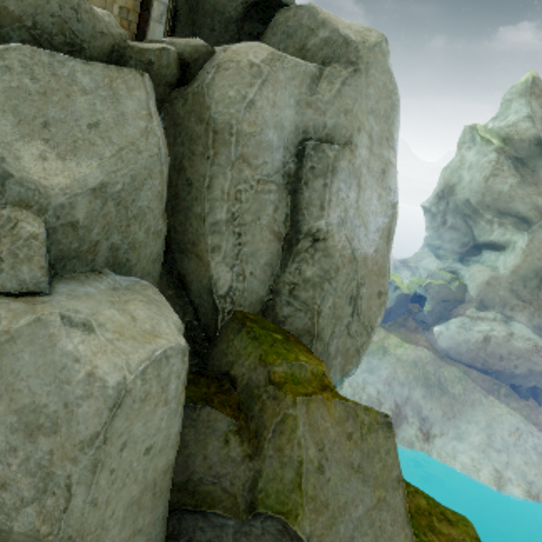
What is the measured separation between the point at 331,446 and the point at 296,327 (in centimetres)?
331

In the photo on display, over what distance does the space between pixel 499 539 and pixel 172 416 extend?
37.0 m

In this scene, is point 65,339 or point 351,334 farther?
point 351,334

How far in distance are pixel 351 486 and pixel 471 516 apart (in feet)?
110

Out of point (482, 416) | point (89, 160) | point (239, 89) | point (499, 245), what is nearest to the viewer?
point (89, 160)

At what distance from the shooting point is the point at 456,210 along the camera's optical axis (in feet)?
197

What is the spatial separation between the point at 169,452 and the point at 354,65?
36.4 ft

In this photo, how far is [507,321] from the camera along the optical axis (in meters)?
52.1

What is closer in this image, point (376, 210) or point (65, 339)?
point (65, 339)

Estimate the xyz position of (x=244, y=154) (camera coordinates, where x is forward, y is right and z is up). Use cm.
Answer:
(1227, -64, 278)

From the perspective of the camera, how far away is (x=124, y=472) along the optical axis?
28.1 ft

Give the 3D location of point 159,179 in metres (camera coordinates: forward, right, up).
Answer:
(11.12, -2.41, 1.99)

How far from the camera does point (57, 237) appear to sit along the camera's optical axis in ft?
30.7

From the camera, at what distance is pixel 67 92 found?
9.96 metres

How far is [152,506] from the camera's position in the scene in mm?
9912

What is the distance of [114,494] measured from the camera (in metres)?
8.44

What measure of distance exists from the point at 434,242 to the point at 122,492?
56767 mm

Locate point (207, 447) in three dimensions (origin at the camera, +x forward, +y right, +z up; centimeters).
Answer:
(1121, -131, -333)

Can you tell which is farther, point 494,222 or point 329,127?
point 494,222

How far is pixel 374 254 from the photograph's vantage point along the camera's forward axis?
54.7ft

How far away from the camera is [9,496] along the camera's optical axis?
304 inches

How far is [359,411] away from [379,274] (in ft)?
18.7

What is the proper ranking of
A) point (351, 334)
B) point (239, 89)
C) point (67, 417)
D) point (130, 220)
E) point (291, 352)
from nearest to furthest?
point (67, 417)
point (130, 220)
point (239, 89)
point (291, 352)
point (351, 334)
